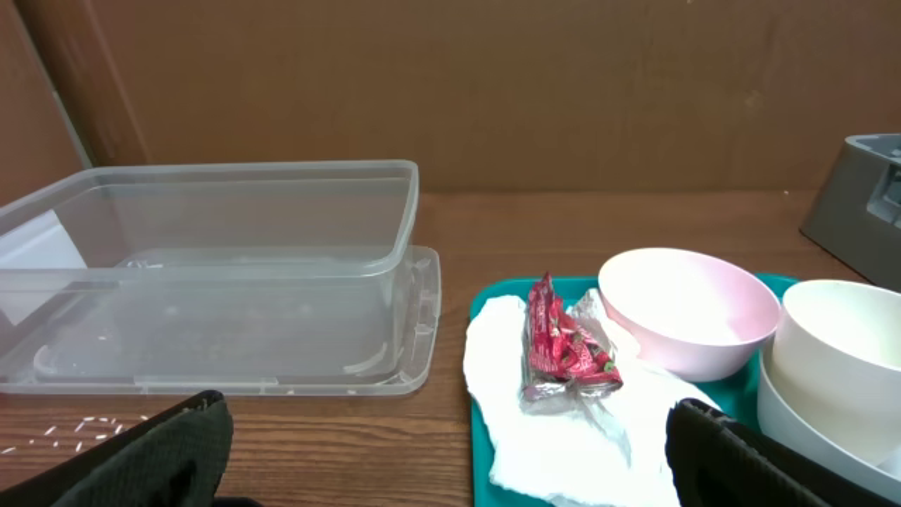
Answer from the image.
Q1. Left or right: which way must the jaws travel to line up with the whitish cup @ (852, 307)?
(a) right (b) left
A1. (a)

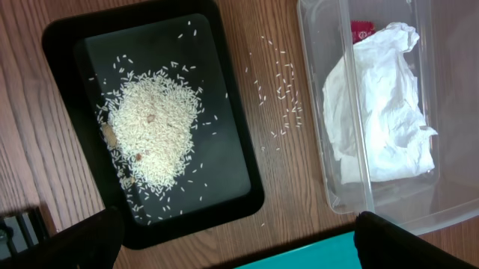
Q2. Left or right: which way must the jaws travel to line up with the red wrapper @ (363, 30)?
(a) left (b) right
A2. (b)

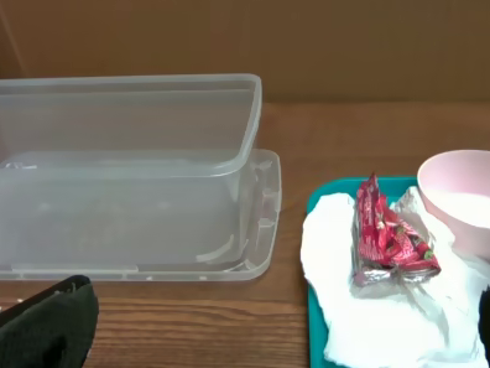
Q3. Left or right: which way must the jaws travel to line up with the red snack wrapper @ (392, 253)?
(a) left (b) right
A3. (b)

